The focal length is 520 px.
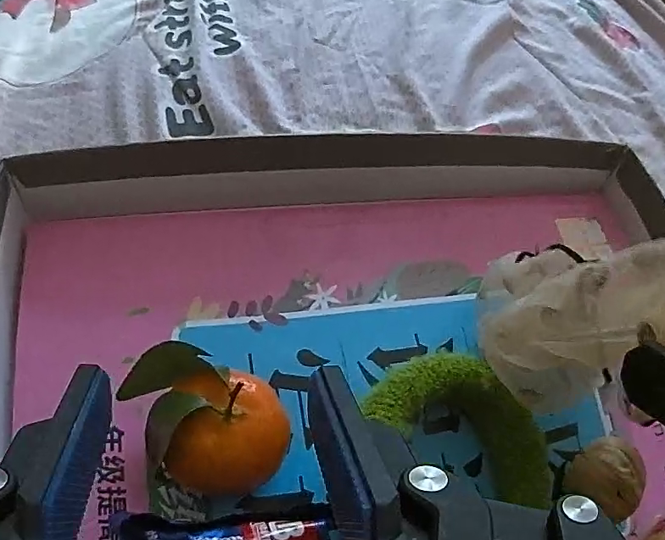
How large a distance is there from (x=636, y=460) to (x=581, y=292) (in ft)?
0.23

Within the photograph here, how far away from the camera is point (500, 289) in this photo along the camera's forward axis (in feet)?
0.58

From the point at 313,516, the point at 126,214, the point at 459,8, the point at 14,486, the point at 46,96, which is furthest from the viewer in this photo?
the point at 459,8

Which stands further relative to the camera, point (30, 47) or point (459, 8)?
point (459, 8)

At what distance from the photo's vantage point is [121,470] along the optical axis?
14.7 cm

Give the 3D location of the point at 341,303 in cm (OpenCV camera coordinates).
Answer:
(0.3, 1.3, 19.5)

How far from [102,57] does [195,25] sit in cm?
5.7

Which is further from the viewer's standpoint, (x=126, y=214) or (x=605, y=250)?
(x=605, y=250)

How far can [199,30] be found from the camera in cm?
26.0

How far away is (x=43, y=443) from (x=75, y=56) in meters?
0.23

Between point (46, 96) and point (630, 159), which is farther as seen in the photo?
point (630, 159)

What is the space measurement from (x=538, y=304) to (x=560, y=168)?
0.12 metres

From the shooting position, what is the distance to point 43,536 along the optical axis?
0.06m

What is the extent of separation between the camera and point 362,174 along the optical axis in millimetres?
214

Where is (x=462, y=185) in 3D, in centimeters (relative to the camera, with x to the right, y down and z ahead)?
(6.0, -3.7, 23.1)

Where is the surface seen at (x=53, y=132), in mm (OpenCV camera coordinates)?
(-125, -63, 208)

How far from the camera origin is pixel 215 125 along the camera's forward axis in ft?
0.75

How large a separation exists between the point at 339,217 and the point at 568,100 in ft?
0.65

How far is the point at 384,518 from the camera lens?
0.07 meters

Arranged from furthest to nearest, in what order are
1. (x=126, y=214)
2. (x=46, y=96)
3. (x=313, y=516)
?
(x=46, y=96)
(x=126, y=214)
(x=313, y=516)

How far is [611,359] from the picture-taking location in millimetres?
138

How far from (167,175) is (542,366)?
0.492 ft

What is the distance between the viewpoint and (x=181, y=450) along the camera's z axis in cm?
13.1
